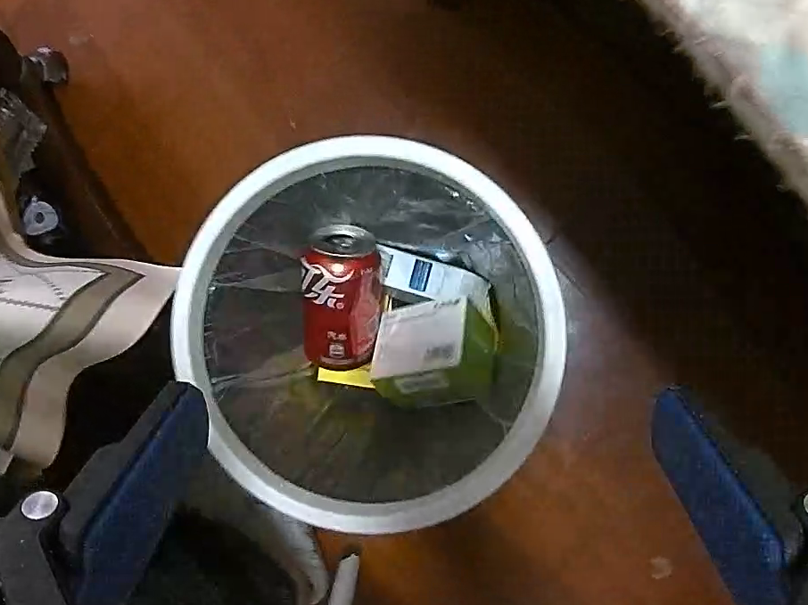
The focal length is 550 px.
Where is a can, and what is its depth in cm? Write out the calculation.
Pixel: (341, 289)
Edges: (302, 296), (381, 296)
Size in pixels = 381 - 302 = 79 px
Real size ≈ 6.5 cm
Distance = focal length × real size / size in pixels = 550 × 6.5 / 79 = 45.3 cm
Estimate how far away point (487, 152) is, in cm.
60.7
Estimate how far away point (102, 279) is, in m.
0.34
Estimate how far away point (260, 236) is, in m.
0.38
